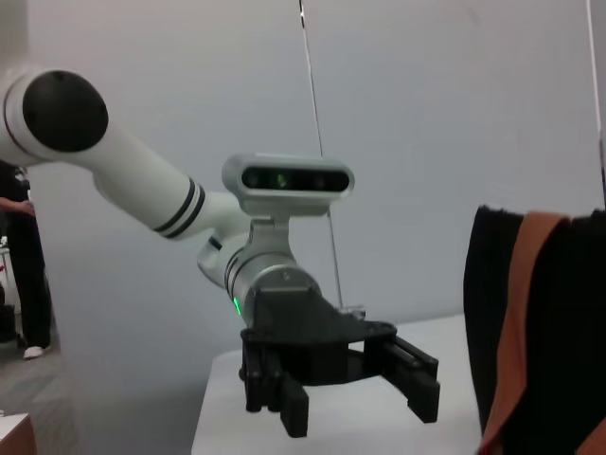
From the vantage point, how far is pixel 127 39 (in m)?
0.749

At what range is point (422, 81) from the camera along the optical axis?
31.06 inches

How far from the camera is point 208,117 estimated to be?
769mm

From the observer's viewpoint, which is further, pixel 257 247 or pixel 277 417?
pixel 277 417

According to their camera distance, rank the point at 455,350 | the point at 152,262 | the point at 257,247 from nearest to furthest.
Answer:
1. the point at 257,247
2. the point at 455,350
3. the point at 152,262

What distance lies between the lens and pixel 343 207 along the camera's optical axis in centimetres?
79.8

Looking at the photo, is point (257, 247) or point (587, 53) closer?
point (257, 247)

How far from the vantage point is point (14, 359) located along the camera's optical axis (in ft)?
9.894

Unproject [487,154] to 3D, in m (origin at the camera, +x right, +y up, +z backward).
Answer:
(0.249, 0.105, -0.808)

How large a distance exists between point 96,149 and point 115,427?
19.83 inches

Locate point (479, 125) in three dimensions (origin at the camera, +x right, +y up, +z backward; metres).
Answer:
(0.237, 0.144, -0.802)

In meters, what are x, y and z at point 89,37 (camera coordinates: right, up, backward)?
(-0.283, 0.247, -0.745)

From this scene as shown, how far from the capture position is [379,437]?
1.686 ft

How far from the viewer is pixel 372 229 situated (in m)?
0.806

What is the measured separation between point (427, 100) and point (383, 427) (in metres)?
0.454

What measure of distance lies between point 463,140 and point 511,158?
0.074 meters

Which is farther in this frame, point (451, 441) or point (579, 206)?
point (579, 206)

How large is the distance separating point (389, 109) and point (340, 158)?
9.5 cm

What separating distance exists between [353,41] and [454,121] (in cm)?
17.7

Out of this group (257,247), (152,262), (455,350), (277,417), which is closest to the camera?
(257,247)

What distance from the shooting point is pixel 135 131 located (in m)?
0.763

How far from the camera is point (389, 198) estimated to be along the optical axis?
2.634 ft

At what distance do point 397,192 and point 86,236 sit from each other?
42.8 cm
